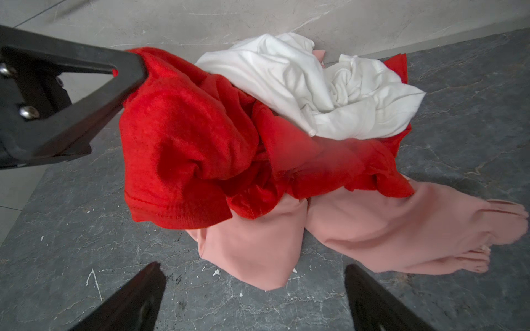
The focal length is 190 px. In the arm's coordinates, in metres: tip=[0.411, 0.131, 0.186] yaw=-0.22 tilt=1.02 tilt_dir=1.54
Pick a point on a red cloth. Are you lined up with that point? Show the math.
Red cloth: pixel (214, 155)
Where the gripper would land if lowered straight down: (288, 274)
Gap right in the image: about -0.025 m
Gap up in the image: about 0.065 m
Image right, in the arm's axes = (cos(yaw), sin(yaw)) = (cos(-0.22), sin(-0.22)) = (0.976, -0.218)
Image up, in the arm's axes = (-sin(yaw), cos(yaw)) = (0.218, 0.976)
Move = gap right * image right + gap up * image up = -0.025 * (0.976, -0.218) + 0.065 * (0.218, 0.976) = (-0.010, 0.069) m
Goal = tip + move = (0.411, 0.131) + (-0.010, 0.069) = (0.401, 0.200) m
Distance to move = sqrt((-0.010)^2 + 0.069^2) = 0.070 m
Lined up (within 0.02 m)? 0.070 >= 0.02, so no
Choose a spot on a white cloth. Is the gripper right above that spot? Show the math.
White cloth: pixel (365, 99)
Where the gripper would land if lowered straight down: (288, 274)
Gap right in the image: about 0.126 m
Gap up in the image: about 0.190 m
Image right, in the arm's axes = (cos(yaw), sin(yaw)) = (cos(-0.22), sin(-0.22)) = (0.976, -0.218)
Image up, in the arm's axes = (-sin(yaw), cos(yaw)) = (0.218, 0.976)
Move = gap right * image right + gap up * image up = 0.126 * (0.976, -0.218) + 0.190 * (0.218, 0.976) = (0.164, 0.158) m
Goal = tip + move = (0.411, 0.131) + (0.164, 0.158) = (0.575, 0.289) m
Distance to move = sqrt(0.164^2 + 0.158^2) = 0.228 m
Lined up (within 0.02 m)? 0.228 >= 0.02, so no
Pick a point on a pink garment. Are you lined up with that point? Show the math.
Pink garment: pixel (431, 232)
Where the gripper would land if lowered straight down: (288, 274)
Gap right in the image: about 0.141 m
Gap up in the image: about 0.030 m
Image right, in the arm's axes = (cos(yaw), sin(yaw)) = (cos(-0.22), sin(-0.22)) = (0.976, -0.218)
Image up, in the arm's axes = (-sin(yaw), cos(yaw)) = (0.218, 0.976)
Move = gap right * image right + gap up * image up = 0.141 * (0.976, -0.218) + 0.030 * (0.218, 0.976) = (0.144, -0.001) m
Goal = tip + move = (0.411, 0.131) + (0.144, -0.001) = (0.555, 0.130) m
Distance to move = sqrt(0.144^2 + (-0.001)^2) = 0.144 m
Lined up (within 0.02 m)? 0.144 >= 0.02, so no
